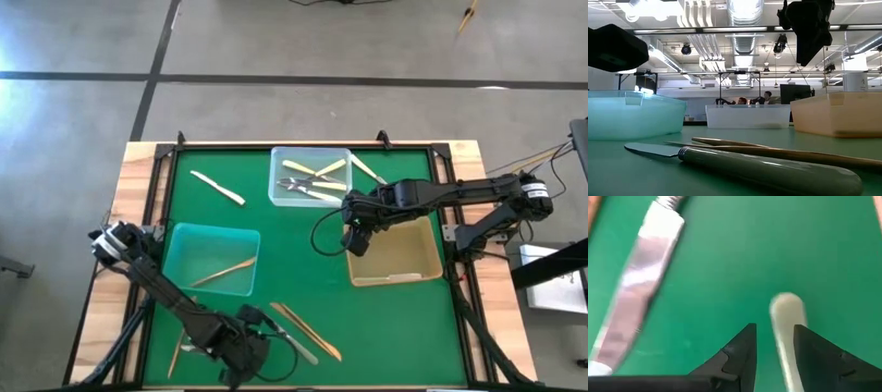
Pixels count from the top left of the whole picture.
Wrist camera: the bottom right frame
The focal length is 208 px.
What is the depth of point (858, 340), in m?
0.13
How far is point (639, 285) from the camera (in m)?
0.13
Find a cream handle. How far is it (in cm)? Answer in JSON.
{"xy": [786, 317], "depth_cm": 12.8}
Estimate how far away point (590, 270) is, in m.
0.12
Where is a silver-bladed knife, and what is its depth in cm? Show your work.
Location: (633, 294)
Opposite edges: (622, 271), (659, 286)
Size in the image = √((659 − 622)² + (286 − 271)²) = 40 px
Actual size ≈ 2.4 cm
Depth = focal length × actual size / size in the image = 208 × 2.4 / 40 = 12.5 cm
